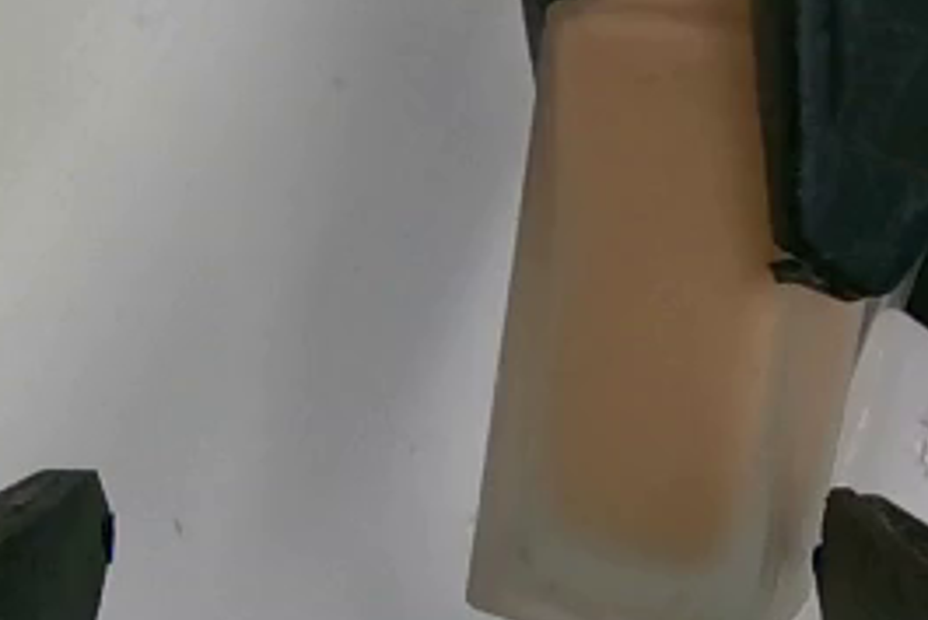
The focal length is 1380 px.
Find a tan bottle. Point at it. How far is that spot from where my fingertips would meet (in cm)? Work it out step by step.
Where the fingertips would meet: at (451, 517), depth: about 14.9 cm
Tan bottle: at (667, 404), depth: about 13.5 cm
Forward = object depth - fingertip depth = 13.5 - 14.9 = -1.4 cm
Right of the fingertips: about 2.2 cm
Down from the fingertips: about -1.3 cm
Straight-line distance = sqrt(forward^2 + right^2 + down^2) = sqrt((-1.4)^2 + 2.2^2 + (-1.3)^2) = 2.9 cm
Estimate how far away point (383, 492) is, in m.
0.411
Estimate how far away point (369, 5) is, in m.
0.439
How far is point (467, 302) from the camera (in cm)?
43.4
